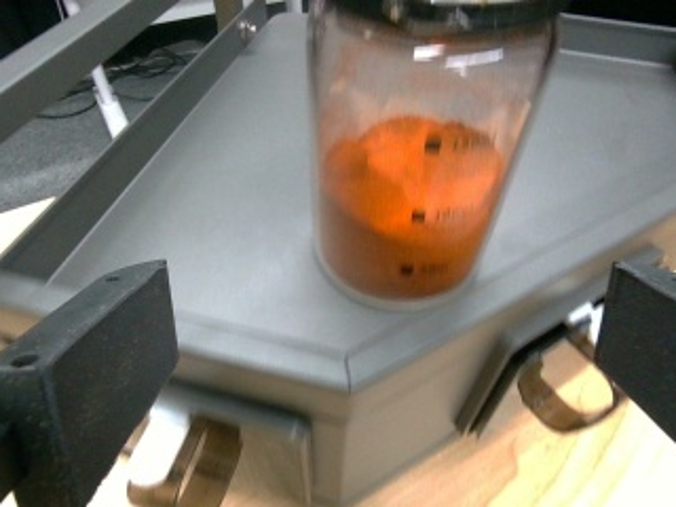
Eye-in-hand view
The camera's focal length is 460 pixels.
Q: How far apart, point to point, are the surface at (480, 459) and the surface at (630, 463)? In cm, please.
A: 7.9
Q: Between the surface at (125, 66) and the surface at (480, 459), which is further from where the shot was taken?
A: surface at (125, 66)
Q: How long would a straight line from the surface at (556, 482) to the surface at (575, 457) be? In cm, please.
A: 1.9
Q: What's the depth to the surface at (575, 457)? In cm, please.
A: 24.1
Q: What is the depth value of the surface at (630, 463)? In cm, please.
A: 23.9
Q: I'd like to know the distance between the surface at (596, 457) and the surface at (628, 457). In cm, please.
A: 1.7
Q: From the camera, how far is the surface at (556, 482)? In cm, please.
A: 23.2
